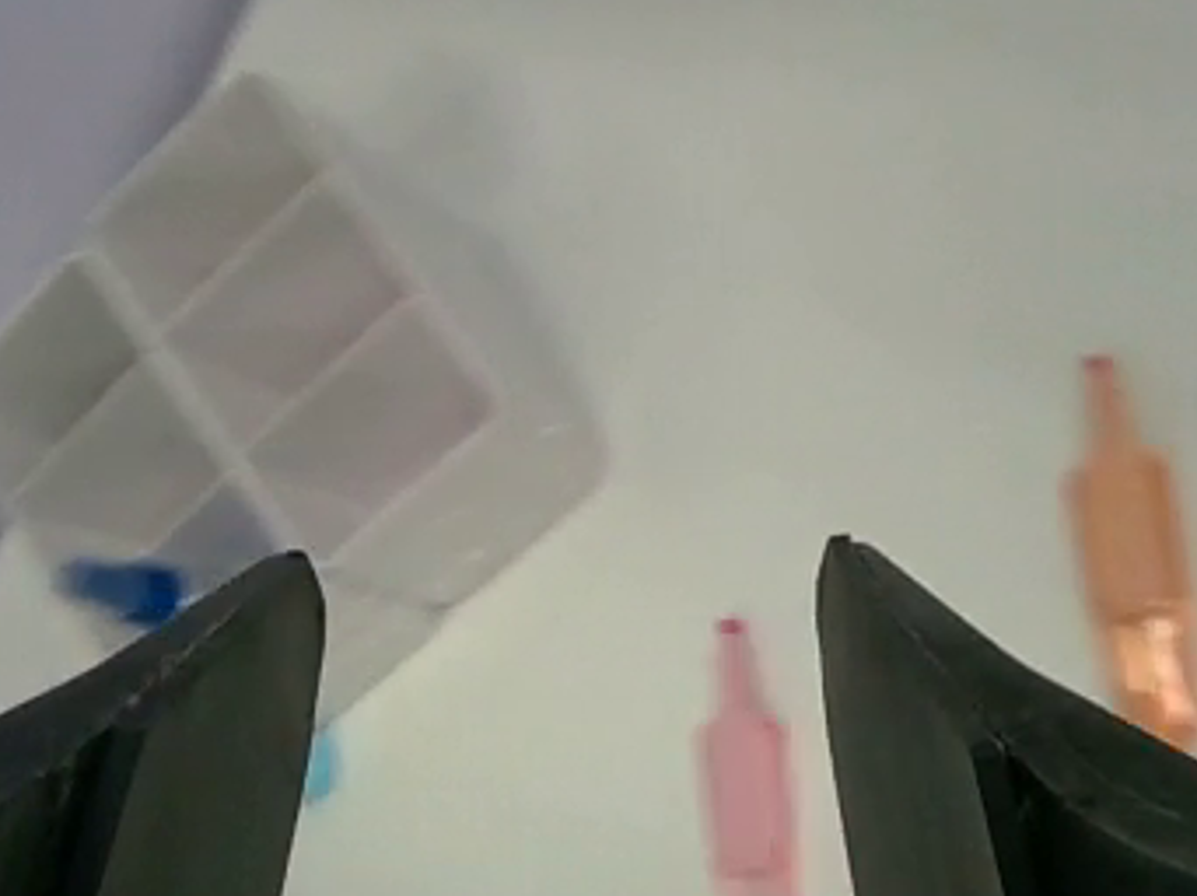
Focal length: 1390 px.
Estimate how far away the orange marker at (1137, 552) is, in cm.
38.5
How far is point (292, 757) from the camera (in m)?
0.141
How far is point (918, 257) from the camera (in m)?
0.466
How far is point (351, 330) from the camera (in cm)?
53.6
